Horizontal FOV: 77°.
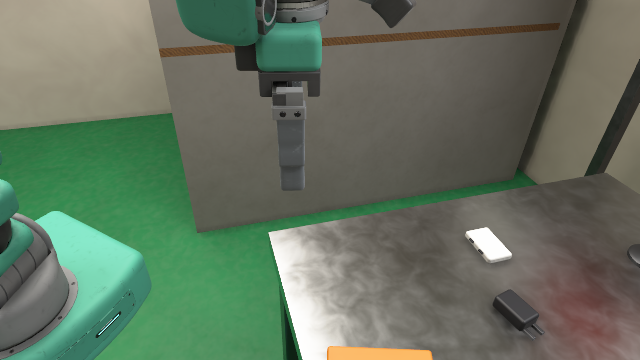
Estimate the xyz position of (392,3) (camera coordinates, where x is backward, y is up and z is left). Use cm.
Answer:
(-29.9, 13.0, -5.3)

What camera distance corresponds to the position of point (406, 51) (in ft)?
6.31

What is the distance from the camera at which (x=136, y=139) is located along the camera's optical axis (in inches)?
117.83

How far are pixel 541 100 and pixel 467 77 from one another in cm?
70.5

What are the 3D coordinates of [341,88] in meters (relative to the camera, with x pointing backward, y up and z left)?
(-1.937, 0.437, -0.103)

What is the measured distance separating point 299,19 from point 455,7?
5.975ft

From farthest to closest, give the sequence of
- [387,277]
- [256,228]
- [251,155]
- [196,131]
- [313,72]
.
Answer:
1. [256,228]
2. [251,155]
3. [196,131]
4. [387,277]
5. [313,72]

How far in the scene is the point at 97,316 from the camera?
0.64 metres

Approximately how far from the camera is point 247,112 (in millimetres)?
1872

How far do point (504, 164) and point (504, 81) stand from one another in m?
0.59

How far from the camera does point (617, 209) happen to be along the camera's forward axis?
104.6cm

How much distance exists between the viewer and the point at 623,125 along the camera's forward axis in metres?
1.70

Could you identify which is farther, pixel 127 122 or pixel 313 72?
pixel 127 122

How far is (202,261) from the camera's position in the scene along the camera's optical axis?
6.612 ft

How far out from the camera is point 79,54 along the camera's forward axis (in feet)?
9.62

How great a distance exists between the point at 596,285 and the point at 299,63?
0.85m

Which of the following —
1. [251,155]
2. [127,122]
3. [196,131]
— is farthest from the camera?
[127,122]

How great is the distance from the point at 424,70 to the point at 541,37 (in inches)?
25.93

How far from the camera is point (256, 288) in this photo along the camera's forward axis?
6.180 feet

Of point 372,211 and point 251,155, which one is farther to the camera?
point 372,211

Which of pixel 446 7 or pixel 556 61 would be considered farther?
pixel 556 61

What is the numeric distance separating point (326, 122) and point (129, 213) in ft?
4.08

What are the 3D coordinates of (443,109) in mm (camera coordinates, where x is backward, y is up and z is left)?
(-2176, 378, -662)
